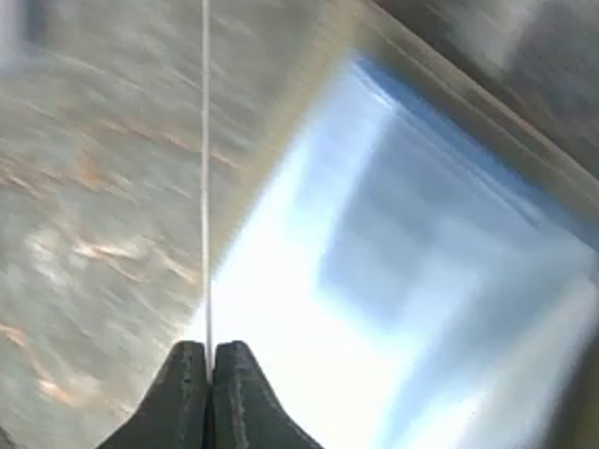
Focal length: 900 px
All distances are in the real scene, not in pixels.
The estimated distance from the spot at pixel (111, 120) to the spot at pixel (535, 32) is 13.7 cm.
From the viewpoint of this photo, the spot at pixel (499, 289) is 17.9 cm away.
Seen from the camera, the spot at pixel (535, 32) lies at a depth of 18.2 cm.
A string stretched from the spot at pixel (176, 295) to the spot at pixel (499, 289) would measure 11.8 cm.
